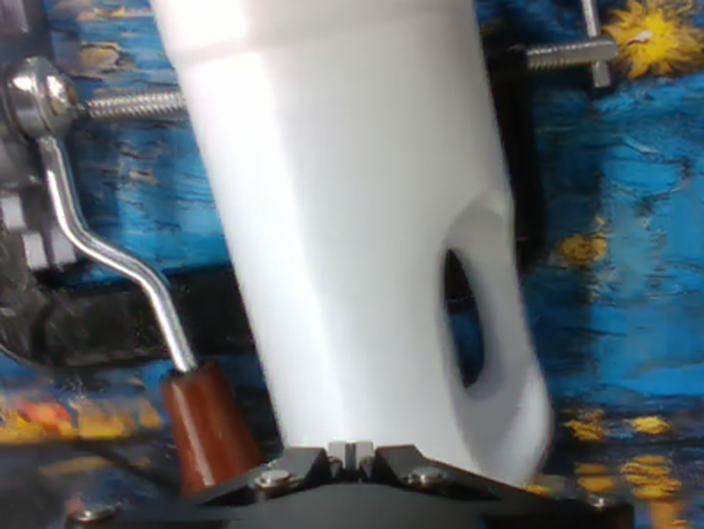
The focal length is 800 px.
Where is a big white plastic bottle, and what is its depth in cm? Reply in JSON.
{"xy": [319, 30], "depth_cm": 25.6}
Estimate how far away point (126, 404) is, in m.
0.390
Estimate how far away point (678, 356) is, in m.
0.399
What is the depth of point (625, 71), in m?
0.385
